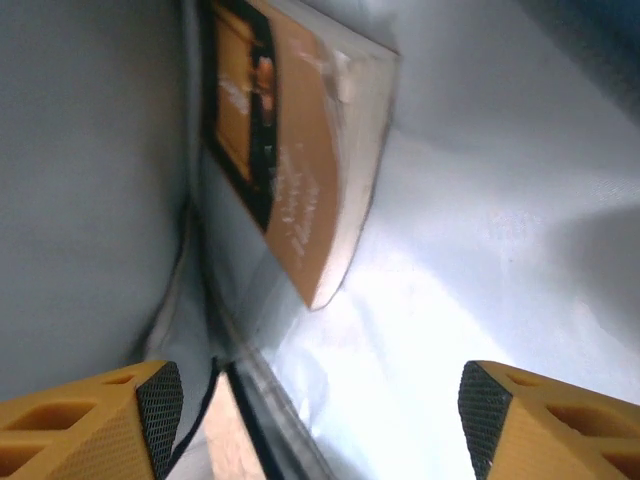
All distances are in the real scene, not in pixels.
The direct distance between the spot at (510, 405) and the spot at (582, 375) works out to 8 cm.
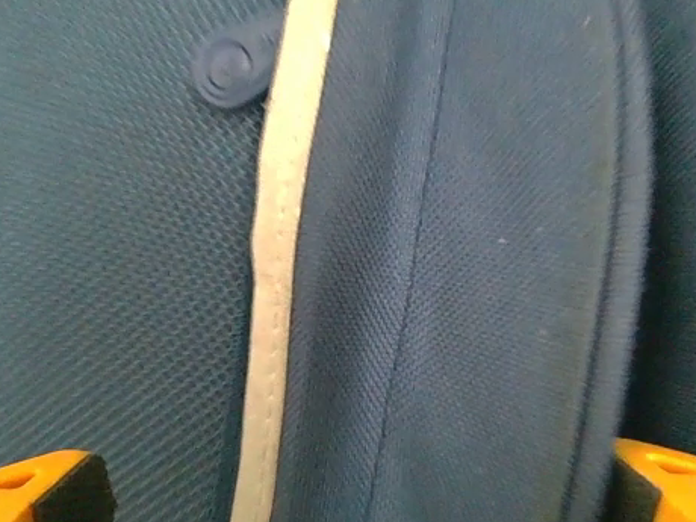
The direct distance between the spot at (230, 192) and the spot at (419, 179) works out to 4 cm.
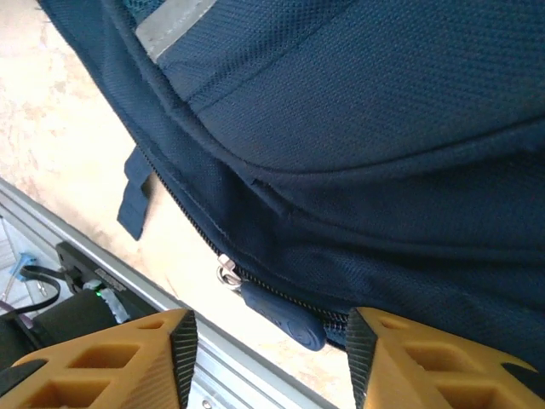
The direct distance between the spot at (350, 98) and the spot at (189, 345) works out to 7 cm.
